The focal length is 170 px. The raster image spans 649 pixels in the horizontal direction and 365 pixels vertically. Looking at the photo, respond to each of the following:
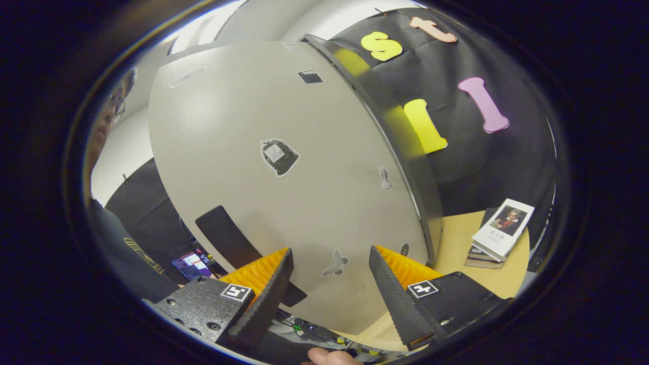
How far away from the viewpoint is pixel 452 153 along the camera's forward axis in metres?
0.526

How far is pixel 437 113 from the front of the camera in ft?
1.575

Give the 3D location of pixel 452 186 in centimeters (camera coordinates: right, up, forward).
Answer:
(58.8, 0.2, 59.3)

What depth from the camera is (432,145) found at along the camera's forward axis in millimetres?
571

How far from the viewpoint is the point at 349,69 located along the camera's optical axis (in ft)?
0.795

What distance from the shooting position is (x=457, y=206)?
61.2cm

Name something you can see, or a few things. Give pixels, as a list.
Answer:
- handle (222,239)
- table (456,248)

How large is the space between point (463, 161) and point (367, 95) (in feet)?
1.866

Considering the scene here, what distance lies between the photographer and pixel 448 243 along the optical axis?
0.466 metres

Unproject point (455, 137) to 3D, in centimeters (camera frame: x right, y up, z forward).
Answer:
(53.1, 22.7, 47.9)

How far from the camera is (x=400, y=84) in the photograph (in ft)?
1.658

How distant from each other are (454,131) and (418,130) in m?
0.168

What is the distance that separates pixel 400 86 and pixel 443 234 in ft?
2.366

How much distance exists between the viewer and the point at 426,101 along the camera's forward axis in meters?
0.485

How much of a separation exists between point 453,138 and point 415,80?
31.2cm
